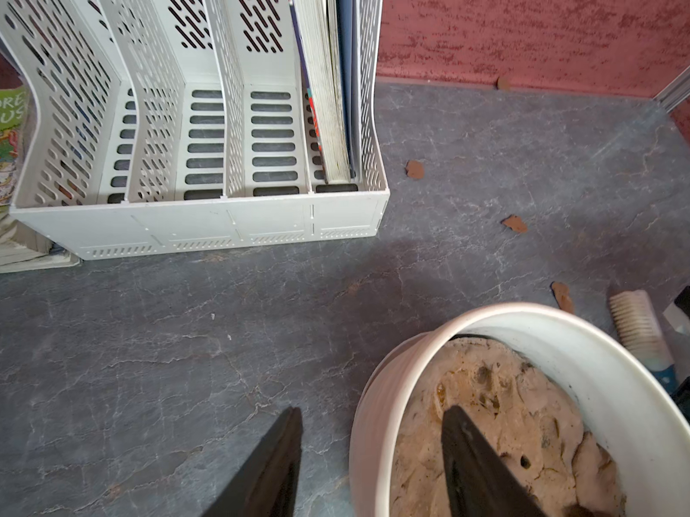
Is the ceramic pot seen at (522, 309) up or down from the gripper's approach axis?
Down
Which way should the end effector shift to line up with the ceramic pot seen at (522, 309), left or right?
Right
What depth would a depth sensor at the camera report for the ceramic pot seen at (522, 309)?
191mm
